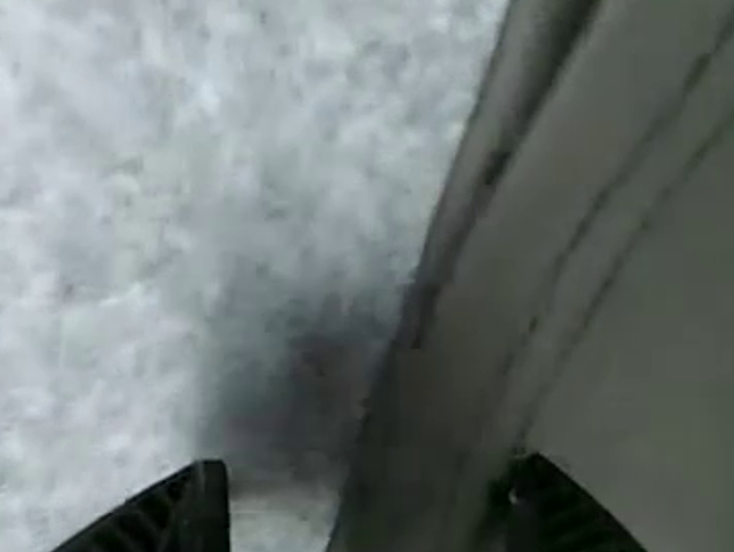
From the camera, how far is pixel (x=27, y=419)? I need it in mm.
117 mm

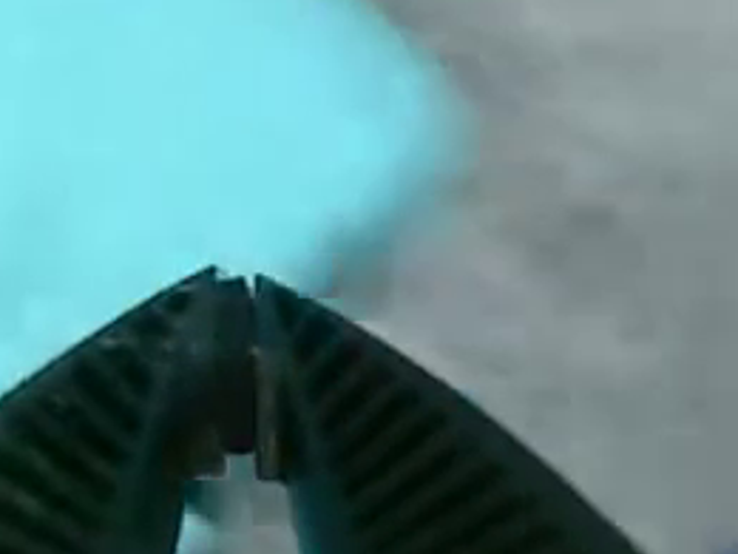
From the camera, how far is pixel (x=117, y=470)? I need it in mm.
106 mm

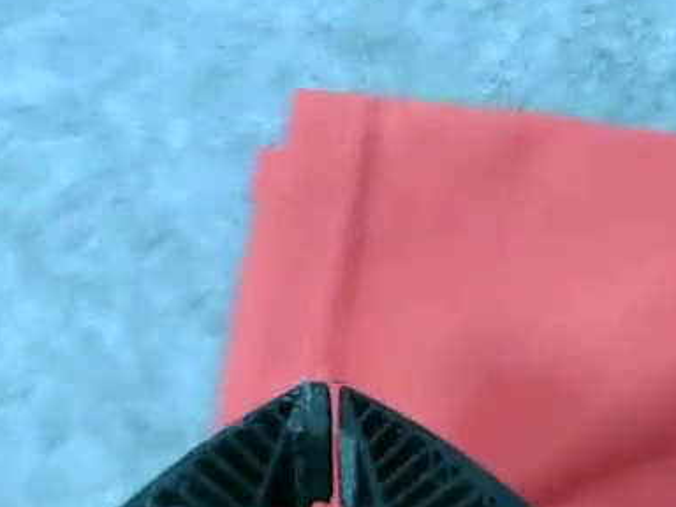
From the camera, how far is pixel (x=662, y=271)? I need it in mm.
168 mm

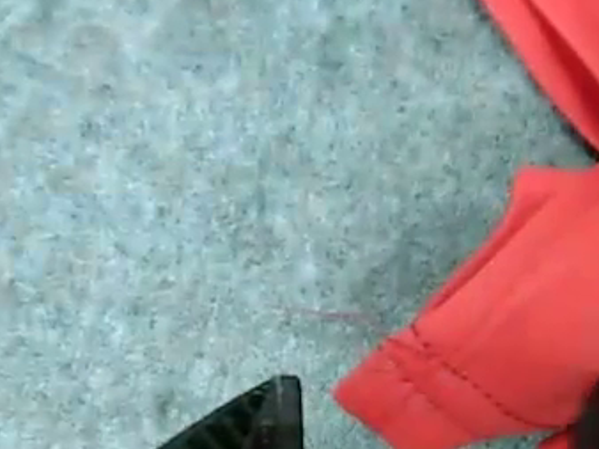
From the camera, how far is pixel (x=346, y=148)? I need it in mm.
155 mm

